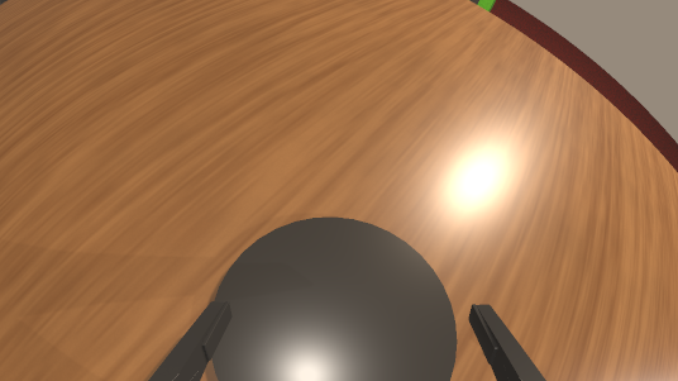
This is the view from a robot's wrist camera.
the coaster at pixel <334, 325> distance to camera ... 0.122 m
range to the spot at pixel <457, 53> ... 0.263 m
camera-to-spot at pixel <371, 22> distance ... 0.263 m
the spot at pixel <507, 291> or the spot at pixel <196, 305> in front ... the spot at pixel <196, 305>
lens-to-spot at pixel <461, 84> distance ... 0.236 m
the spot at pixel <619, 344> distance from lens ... 0.138 m
